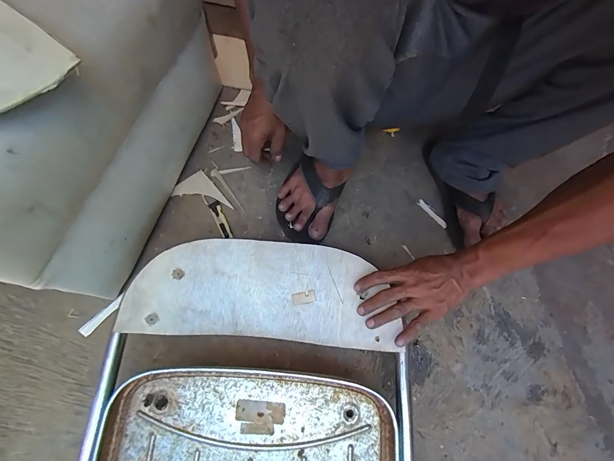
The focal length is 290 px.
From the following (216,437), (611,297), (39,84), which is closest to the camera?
(39,84)

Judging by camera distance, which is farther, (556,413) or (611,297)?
(611,297)

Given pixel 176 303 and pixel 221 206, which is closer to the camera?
pixel 176 303

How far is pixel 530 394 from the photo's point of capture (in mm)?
471

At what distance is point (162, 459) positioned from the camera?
369mm

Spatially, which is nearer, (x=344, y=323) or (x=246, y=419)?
(x=246, y=419)

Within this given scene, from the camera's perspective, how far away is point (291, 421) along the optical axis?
1.271 ft

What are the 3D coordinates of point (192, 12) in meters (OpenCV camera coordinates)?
(-0.189, -0.360, 0.474)

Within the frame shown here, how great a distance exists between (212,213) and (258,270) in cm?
16.1

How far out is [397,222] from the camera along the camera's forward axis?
57.6 cm

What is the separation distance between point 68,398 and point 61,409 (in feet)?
0.05

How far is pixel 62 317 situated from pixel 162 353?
189 millimetres

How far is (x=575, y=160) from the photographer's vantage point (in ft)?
1.78

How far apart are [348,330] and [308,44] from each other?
1.285 ft

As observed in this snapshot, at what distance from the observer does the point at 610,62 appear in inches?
12.66

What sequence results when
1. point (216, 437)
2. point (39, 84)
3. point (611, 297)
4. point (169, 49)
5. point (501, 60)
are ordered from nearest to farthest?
point (39, 84) → point (501, 60) → point (216, 437) → point (169, 49) → point (611, 297)

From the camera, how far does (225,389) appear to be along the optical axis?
39.5 cm

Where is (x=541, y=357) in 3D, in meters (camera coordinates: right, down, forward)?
(0.403, 0.217, 0.492)

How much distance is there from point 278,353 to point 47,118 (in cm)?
43.3

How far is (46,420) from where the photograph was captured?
1.405 ft

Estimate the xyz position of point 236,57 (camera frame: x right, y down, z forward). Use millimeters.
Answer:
(-165, -407, 672)

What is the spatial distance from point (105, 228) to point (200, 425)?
30.0cm

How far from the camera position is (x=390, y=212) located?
58.2 centimetres
